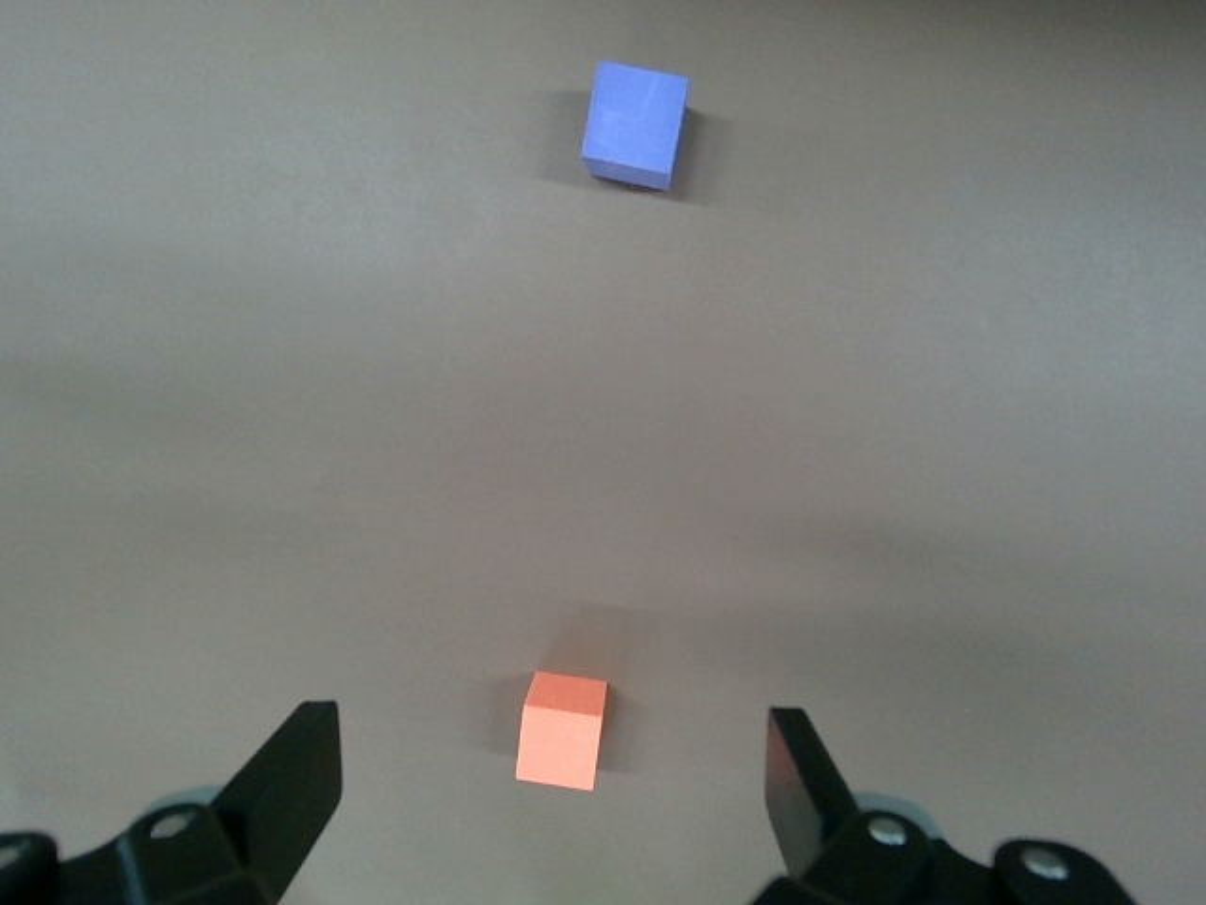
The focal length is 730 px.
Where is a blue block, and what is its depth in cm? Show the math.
Pixel: (637, 104)
Endpoints: (589, 116), (680, 134)
Size in the image = sqrt((680 - 589)^2 + (134 - 116)^2) = 93 px
Actual size ≈ 6.0 cm
Distance from the camera = focal length * actual size / size in the image = 730 * 6.0 / 93 = 47.1 cm
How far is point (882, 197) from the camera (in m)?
0.524
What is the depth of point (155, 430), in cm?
58.6
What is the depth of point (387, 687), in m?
0.613
